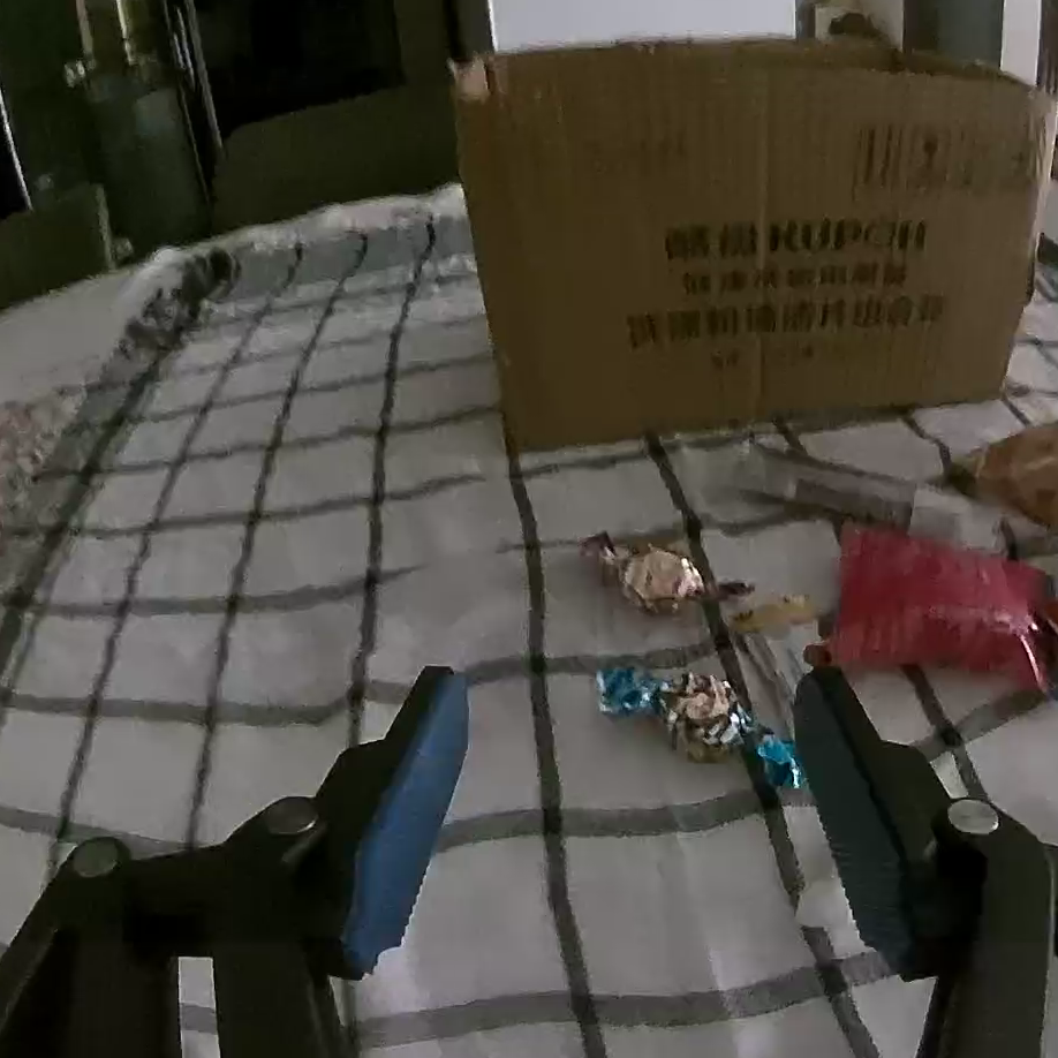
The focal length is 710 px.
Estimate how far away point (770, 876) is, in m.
0.158
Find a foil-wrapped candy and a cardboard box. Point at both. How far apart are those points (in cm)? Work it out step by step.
Foil-wrapped candy: at (705, 717), depth ≈ 18.2 cm
Cardboard box: at (756, 228), depth ≈ 23.7 cm
Gap in the image plane ≈ 15.6 cm
Depth gap = 23.7 − 18.2 = 5.5 cm
Distance = √(gap in the image plane² + depth gap²) = √(15.6² + 5.5²) = 16.5 cm
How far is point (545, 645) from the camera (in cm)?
22.0
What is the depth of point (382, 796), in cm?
7.8
